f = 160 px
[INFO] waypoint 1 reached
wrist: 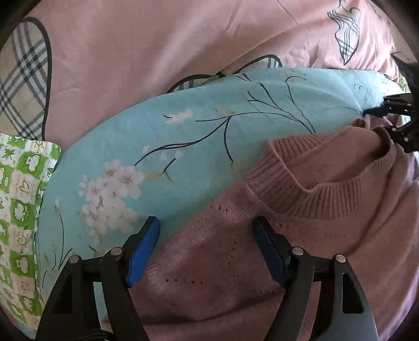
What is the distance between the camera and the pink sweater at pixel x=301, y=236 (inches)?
3.7 inches
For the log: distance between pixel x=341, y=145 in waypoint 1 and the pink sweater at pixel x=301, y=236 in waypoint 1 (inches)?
3.1 inches
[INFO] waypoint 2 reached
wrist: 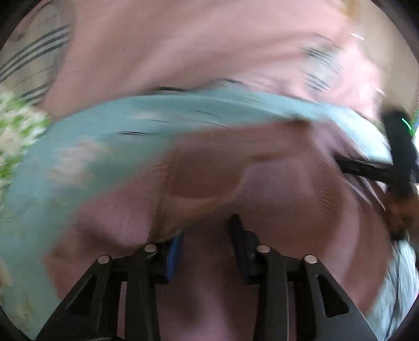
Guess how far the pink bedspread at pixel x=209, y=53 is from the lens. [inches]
7.7 inches
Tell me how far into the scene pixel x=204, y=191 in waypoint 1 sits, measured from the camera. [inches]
4.8 inches
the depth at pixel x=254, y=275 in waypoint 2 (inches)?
2.5 inches
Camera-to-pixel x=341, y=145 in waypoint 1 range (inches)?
3.7 inches
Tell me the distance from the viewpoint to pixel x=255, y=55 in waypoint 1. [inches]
6.4 inches
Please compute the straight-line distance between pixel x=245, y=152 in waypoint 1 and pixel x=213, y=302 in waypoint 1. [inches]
4.6 inches
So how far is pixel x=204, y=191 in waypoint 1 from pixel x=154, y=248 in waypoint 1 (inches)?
2.2 inches
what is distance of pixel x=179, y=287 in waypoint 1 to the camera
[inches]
3.5 inches
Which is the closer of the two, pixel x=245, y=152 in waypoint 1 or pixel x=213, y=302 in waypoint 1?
Pixel x=213, y=302 in waypoint 1
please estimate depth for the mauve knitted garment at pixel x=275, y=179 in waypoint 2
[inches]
5.3 inches
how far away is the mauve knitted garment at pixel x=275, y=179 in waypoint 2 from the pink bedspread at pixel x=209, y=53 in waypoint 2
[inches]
8.3 inches
